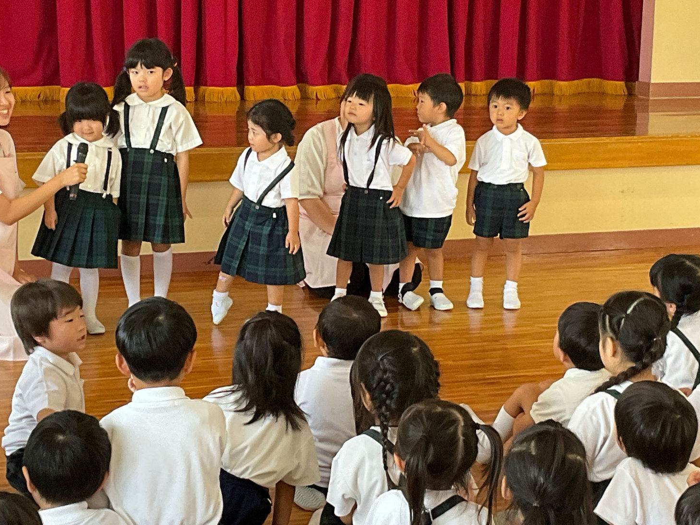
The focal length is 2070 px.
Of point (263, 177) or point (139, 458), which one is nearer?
point (139, 458)

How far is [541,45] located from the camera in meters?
12.6

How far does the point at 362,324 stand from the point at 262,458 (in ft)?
1.55

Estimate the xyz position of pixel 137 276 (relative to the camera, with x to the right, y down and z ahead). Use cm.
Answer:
(-70, 4, 679)

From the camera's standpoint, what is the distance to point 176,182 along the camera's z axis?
6.73 metres

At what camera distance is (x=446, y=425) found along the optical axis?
3.08 m

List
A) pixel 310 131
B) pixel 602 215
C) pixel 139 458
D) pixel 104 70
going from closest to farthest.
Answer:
pixel 139 458 < pixel 310 131 < pixel 602 215 < pixel 104 70

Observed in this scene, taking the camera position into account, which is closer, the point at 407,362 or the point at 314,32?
the point at 407,362

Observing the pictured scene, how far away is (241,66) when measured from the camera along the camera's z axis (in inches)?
453

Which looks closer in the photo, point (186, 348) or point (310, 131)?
point (186, 348)

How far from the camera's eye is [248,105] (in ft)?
35.8

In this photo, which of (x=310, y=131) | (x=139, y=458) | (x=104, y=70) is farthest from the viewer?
(x=104, y=70)

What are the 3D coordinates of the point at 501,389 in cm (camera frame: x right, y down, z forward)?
(42, 35, 578)

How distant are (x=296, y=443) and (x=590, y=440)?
0.57 meters

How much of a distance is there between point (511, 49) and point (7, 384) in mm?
6978

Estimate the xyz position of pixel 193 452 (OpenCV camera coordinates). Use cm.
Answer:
(-26, 31, 340)

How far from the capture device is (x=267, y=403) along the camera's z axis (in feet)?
13.0

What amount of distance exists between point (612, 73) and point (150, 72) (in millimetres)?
6700

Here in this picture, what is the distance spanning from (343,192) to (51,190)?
1.59 m

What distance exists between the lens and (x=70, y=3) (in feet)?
34.5

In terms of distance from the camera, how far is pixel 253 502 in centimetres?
403

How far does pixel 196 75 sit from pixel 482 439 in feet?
24.8

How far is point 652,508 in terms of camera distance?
11.0 feet
